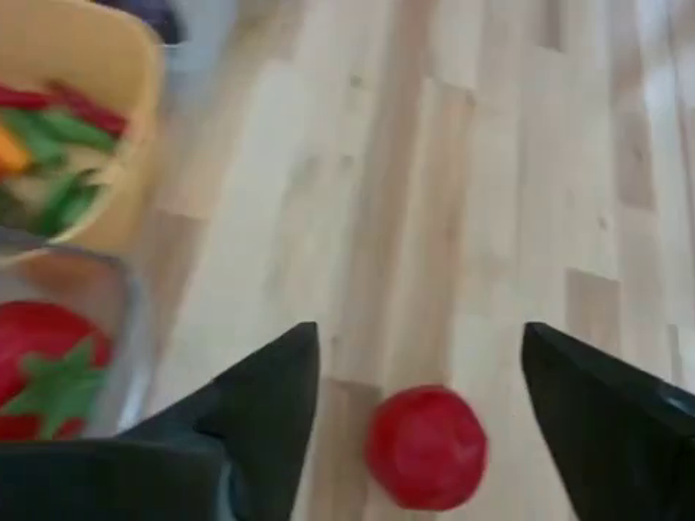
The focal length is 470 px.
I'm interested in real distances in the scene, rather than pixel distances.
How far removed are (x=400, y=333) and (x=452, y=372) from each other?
4.3 cm

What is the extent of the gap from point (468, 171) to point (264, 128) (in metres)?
0.160

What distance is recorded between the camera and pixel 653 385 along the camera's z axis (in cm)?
7.0

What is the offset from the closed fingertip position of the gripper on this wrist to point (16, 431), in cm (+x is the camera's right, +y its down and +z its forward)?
(-15.6, 5.2, 9.6)

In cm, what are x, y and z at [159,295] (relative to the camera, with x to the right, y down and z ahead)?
(-11.3, 2.2, 29.1)

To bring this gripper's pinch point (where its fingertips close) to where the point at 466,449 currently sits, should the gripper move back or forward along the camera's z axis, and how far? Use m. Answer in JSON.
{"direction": "forward", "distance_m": 0.126}

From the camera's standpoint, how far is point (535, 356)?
9.6 centimetres

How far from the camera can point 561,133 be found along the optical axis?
40.2 cm

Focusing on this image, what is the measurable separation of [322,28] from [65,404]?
330 mm

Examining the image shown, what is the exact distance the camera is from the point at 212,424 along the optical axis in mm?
63

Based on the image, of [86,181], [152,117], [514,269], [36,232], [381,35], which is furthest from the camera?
[381,35]

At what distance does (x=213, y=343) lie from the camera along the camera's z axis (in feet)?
0.941

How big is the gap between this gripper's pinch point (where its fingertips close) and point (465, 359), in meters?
0.218

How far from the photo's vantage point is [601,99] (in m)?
0.428

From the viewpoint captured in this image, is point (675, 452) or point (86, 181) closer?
point (675, 452)

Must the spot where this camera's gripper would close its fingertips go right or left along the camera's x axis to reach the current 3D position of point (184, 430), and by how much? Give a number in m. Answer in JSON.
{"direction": "left", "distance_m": 0.038}

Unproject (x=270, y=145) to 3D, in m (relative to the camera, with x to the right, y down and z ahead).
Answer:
(-0.055, -0.083, 0.343)

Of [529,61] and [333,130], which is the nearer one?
[333,130]

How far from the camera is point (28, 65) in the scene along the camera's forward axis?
0.300 meters

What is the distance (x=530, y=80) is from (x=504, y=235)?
0.166m

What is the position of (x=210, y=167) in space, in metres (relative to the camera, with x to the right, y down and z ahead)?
(-0.093, -0.064, 0.328)

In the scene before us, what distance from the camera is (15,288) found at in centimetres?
27.3

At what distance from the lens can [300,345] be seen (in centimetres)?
9.3

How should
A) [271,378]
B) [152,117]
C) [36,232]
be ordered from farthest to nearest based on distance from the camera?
[36,232] > [152,117] > [271,378]

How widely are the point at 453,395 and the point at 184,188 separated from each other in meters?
0.216

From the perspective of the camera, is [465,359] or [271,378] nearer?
[271,378]

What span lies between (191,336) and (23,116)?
0.579ft
